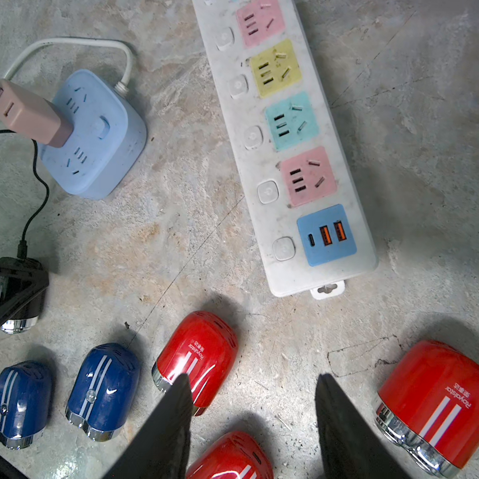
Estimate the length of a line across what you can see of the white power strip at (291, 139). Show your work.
Real span ≈ 7.6 cm
Edges: (234, 155), (335, 128)
Span in pixels = √((335 − 234)² + (155 − 128)²) = 105 px
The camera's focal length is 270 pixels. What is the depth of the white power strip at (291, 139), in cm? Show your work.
Distance = focal length × real span ÷ span in pixels = 270 × 7.6 ÷ 105 = 19.5 cm
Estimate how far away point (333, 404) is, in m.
0.08
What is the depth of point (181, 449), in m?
0.08
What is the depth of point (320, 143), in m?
0.20
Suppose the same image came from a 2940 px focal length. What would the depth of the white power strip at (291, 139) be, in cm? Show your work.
Distance = focal length × real span ÷ span in pixels = 2940 × 7.6 ÷ 105 = 212.8 cm
